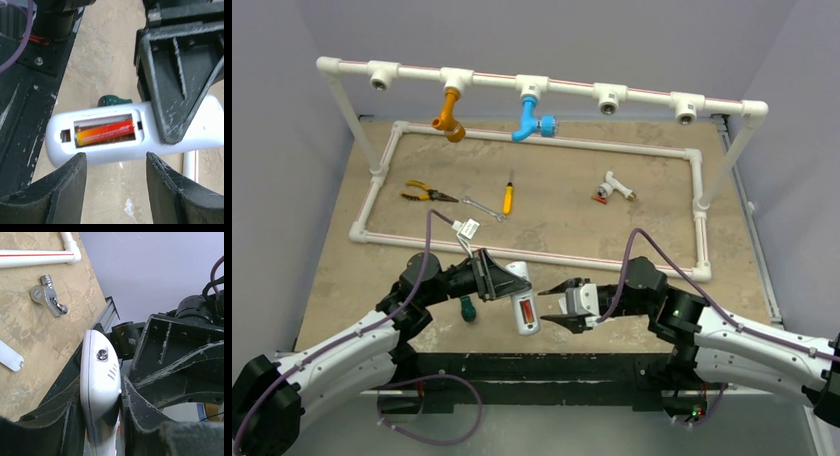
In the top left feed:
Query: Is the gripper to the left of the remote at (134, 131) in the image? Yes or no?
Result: Yes.
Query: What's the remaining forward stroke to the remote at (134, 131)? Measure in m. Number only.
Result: 0.025
